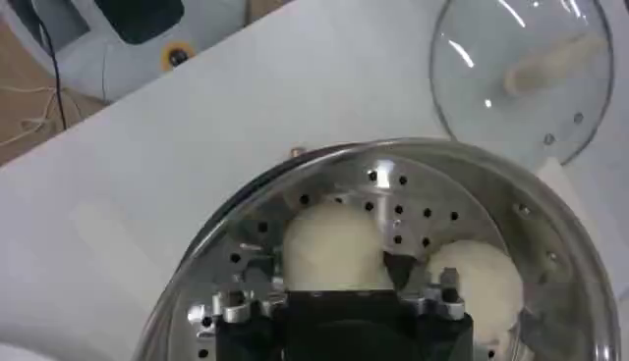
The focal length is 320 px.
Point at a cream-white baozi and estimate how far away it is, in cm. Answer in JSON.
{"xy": [332, 245], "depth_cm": 19.5}
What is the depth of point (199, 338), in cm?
21.7
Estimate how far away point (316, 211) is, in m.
0.21
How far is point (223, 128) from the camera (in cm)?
35.7
